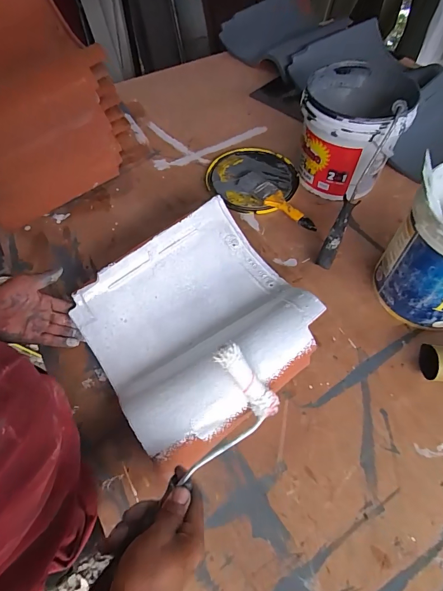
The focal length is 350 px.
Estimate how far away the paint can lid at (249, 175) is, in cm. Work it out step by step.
Opposite edges: (204, 180), (298, 180)
True size parallel to the image plane ≈ 20.5 cm
Size in pixels = 298 − 204 = 94 px
Distance = focal length × true size / size in pixels = 350 × 20.5 / 94 = 76.3 cm
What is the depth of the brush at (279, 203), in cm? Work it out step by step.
Opposite edges: (236, 183), (316, 227)
True size parallel to the image plane ≈ 18.5 cm
Size in pixels = √((316 − 236)² + (227 − 183)²) = 91 px
Distance = focal length × true size / size in pixels = 350 × 18.5 / 91 = 71.2 cm
